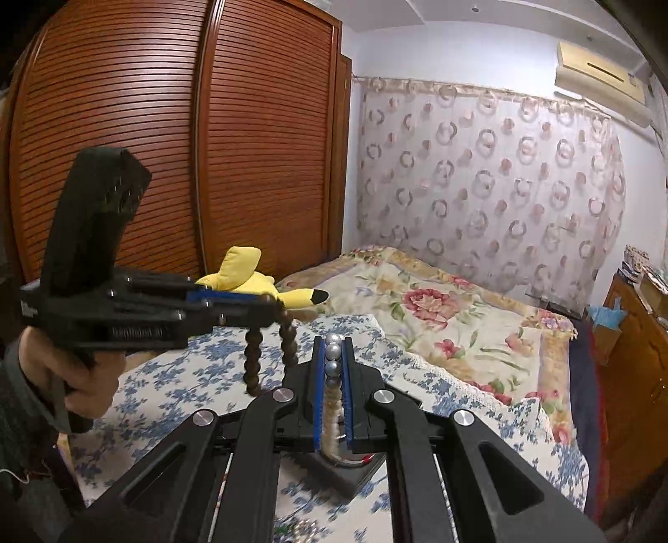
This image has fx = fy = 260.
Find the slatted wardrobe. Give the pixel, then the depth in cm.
(x=166, y=146), 62.9 centimetres
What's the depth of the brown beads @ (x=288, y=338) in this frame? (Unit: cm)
21.0 centimetres from the camera.
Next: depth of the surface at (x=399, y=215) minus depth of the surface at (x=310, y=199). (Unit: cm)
Close to 85.2 centimetres.
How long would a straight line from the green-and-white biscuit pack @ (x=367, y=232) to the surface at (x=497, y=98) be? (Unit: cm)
I can't see the green-and-white biscuit pack here.
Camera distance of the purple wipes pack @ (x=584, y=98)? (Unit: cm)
This photo doesn't show any purple wipes pack.
